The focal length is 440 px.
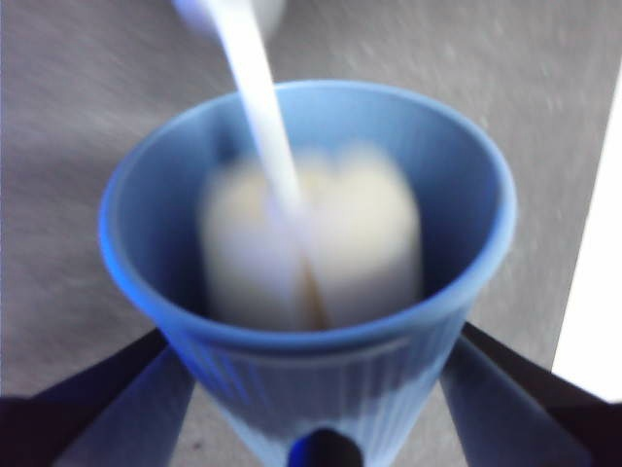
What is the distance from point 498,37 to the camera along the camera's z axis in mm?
354

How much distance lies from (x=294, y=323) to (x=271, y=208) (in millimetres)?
30

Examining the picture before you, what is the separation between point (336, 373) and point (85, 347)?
0.163 m

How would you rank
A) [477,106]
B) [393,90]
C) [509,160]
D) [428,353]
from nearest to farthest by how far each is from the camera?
[428,353] < [393,90] < [477,106] < [509,160]

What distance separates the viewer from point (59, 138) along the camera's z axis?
0.160 meters

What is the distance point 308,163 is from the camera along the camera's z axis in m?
0.119

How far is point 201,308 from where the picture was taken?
0.117 meters

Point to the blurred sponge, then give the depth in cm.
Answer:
(321, 244), 11.3 cm

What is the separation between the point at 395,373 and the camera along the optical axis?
0.224ft

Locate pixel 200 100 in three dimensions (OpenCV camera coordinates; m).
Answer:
(-0.052, -0.058, 0.194)

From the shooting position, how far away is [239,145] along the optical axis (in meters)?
0.113

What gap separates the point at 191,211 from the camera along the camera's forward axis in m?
0.108

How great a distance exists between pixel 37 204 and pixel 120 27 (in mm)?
72

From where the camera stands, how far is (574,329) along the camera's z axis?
2.293ft

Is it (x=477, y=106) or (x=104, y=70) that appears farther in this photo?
(x=477, y=106)

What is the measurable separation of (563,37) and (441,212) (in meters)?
0.442

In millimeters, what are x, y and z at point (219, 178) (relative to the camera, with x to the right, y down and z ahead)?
(-26, -14, 113)

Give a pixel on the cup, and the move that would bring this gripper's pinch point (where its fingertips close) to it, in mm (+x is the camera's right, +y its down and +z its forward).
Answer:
(466, 165), offset (31, -40, -43)

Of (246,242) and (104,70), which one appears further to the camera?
(104,70)
